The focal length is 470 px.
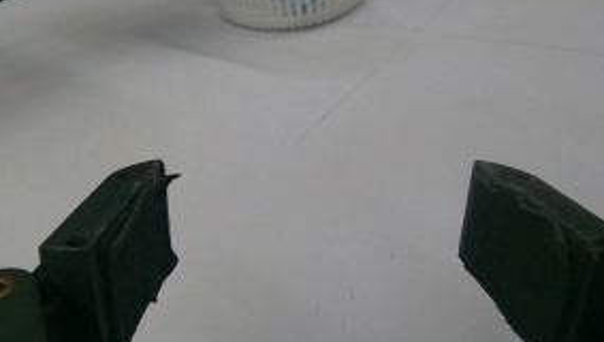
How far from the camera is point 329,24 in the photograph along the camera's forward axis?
0.339 metres

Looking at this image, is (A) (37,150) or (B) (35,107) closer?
(A) (37,150)

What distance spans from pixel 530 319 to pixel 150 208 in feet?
0.233

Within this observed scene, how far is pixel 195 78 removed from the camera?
30.9 cm

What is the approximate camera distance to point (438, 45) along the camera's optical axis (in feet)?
0.953

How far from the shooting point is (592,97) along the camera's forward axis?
22.8 centimetres

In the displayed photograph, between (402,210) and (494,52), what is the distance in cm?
13.7

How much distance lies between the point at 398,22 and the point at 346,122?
119mm

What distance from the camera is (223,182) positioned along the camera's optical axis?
22.1 centimetres

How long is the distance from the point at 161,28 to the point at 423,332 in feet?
1.088

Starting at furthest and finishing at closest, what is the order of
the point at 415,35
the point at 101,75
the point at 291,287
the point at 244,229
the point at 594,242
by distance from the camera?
the point at 101,75 → the point at 415,35 → the point at 244,229 → the point at 291,287 → the point at 594,242

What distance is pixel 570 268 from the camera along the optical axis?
0.241 feet

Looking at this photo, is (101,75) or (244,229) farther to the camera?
(101,75)

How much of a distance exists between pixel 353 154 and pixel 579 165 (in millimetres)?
94

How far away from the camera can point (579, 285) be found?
0.237ft

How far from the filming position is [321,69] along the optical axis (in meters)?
0.290

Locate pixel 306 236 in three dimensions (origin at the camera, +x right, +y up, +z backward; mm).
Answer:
(2, -27, -189)

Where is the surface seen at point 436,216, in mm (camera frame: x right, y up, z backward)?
(53, -18, -187)

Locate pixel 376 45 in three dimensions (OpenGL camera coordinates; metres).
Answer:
(0.048, 0.080, -0.303)

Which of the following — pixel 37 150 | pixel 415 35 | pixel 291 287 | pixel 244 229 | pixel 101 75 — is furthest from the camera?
pixel 101 75

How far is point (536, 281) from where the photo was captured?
81mm

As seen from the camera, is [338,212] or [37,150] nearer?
[338,212]

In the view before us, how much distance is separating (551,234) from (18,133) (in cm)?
31.0
